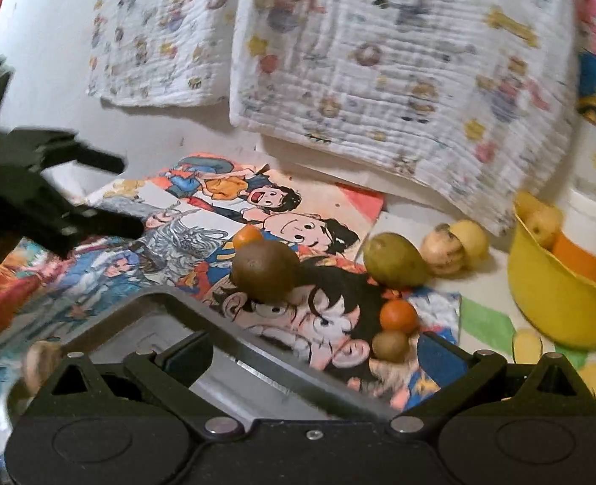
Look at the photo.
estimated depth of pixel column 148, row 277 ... 0.293 metres
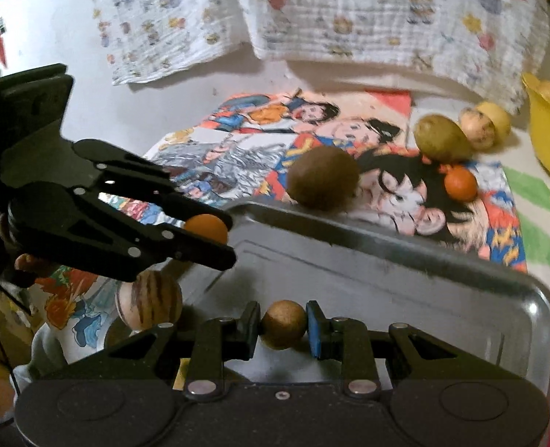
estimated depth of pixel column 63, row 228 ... 0.105 metres
